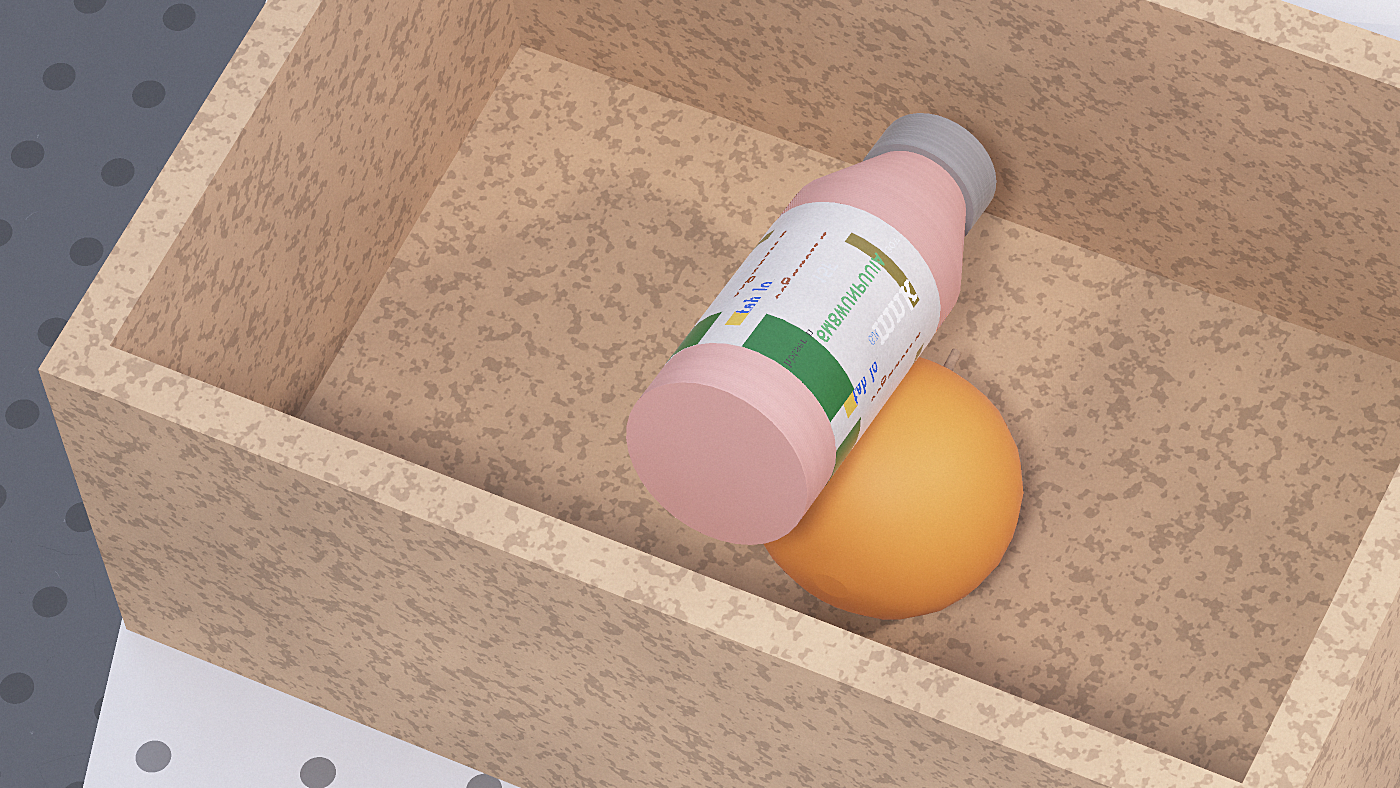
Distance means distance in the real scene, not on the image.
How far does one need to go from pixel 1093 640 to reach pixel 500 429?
15.7cm

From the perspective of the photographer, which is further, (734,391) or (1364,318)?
(1364,318)

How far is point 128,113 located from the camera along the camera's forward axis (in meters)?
2.648

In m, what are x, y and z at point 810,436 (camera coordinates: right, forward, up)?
(0.024, 1.337, -0.009)

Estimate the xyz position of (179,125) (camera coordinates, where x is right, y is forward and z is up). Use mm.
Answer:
(-227, 2642, 117)

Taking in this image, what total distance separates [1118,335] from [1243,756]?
0.120 metres

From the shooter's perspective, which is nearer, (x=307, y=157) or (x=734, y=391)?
(x=734, y=391)

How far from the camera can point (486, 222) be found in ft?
4.944

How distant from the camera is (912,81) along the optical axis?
146.0 centimetres

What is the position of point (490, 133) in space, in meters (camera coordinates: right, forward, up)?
(-0.053, 1.521, 0.066)

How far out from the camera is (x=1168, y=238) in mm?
1466

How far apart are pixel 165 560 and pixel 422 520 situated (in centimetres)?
10.6

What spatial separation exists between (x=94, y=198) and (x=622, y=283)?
3.803 ft

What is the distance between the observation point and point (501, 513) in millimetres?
1326

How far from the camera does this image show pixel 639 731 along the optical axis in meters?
1.368

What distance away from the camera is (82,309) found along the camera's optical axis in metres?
1.364

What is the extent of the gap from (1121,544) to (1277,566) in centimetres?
3.8

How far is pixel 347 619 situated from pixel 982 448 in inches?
5.98

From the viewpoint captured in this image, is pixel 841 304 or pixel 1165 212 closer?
pixel 841 304

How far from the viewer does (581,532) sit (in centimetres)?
132.2

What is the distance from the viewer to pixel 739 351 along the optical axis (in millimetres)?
1341
